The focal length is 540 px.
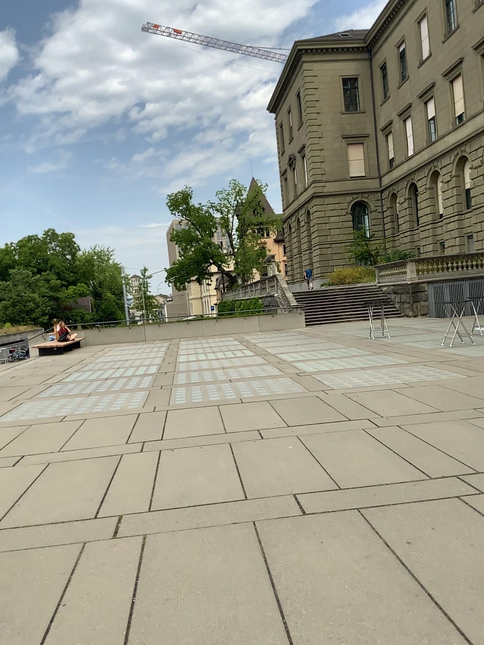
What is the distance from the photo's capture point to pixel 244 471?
15.6 ft

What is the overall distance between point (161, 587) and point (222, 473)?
185 centimetres

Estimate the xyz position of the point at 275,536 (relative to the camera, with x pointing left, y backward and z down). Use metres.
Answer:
(-0.20, -3.44, 1.38)

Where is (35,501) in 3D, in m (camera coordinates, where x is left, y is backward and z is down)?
(1.69, -4.37, 1.47)

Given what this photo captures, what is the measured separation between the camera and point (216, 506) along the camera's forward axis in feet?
13.2

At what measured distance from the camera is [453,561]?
117 inches

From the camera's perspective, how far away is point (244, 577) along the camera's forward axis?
117 inches

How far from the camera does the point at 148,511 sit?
400 cm

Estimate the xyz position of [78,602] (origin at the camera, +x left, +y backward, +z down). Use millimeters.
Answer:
(873, -2844, 1491)

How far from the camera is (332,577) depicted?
114 inches

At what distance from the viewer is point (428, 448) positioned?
190 inches

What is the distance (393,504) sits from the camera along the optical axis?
3799 millimetres

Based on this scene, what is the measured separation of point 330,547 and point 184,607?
98 centimetres

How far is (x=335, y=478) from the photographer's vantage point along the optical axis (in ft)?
14.3
